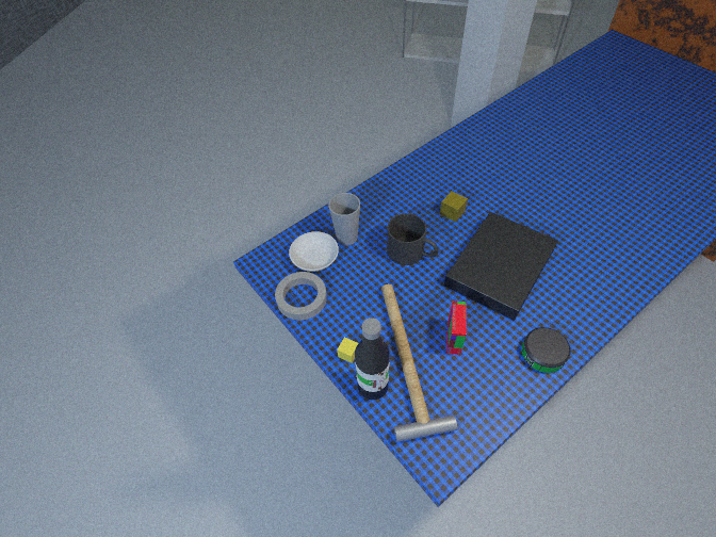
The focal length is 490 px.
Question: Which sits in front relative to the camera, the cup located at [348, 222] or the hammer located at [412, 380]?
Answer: The hammer

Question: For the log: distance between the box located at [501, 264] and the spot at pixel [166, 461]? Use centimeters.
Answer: ~115 cm

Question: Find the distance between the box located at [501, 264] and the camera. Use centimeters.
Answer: ~106 cm

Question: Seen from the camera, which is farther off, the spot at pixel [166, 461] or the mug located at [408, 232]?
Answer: The spot at pixel [166, 461]

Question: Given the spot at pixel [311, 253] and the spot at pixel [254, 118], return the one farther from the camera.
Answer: The spot at pixel [254, 118]

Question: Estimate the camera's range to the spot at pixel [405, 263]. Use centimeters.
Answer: ~112 cm

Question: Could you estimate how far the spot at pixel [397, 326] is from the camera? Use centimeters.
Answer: ~100 cm

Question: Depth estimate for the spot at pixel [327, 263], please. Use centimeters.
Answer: ~112 cm

